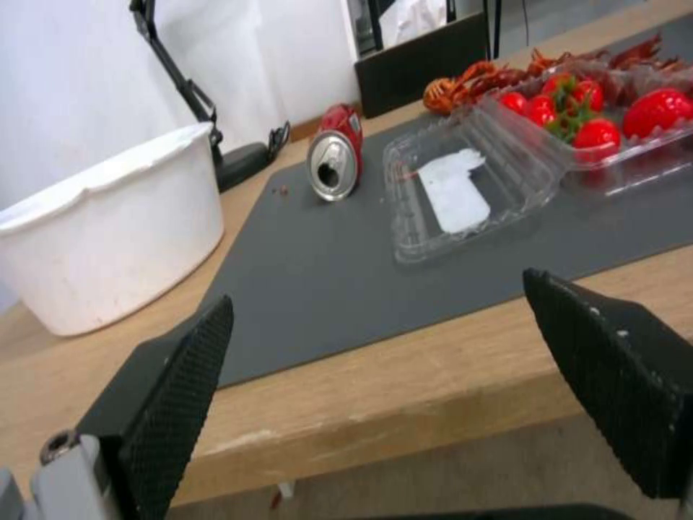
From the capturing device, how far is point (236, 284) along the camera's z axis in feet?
0.979

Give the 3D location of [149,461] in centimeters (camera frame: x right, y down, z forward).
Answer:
(-4.1, 3.0, 7.4)

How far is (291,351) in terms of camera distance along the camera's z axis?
20.8cm

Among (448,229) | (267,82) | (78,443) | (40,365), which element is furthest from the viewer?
(267,82)

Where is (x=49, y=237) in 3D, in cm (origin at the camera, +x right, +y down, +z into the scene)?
(-22.7, -1.7, 27.3)

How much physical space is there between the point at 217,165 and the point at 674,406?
66.5 centimetres

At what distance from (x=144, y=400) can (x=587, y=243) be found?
213mm

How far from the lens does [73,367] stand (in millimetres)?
286

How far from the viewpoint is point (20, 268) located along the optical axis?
0.928 feet

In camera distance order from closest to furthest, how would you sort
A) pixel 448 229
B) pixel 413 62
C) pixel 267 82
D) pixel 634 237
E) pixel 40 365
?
pixel 634 237 → pixel 448 229 → pixel 40 365 → pixel 413 62 → pixel 267 82

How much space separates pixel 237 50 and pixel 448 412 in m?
0.736

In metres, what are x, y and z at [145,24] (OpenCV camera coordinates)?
(-0.355, -0.324, 0.629)

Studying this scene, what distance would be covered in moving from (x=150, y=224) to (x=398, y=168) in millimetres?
237

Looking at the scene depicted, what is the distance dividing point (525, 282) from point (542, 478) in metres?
0.984

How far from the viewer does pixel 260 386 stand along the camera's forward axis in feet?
0.640

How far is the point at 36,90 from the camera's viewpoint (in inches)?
30.01

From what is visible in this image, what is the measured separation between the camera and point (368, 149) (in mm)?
490

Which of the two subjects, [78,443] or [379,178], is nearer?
[78,443]

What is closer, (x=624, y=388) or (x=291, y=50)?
(x=624, y=388)

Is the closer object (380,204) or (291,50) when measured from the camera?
(380,204)

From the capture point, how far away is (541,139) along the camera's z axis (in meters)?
0.236

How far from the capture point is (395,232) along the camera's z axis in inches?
10.26

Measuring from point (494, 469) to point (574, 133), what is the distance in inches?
34.58
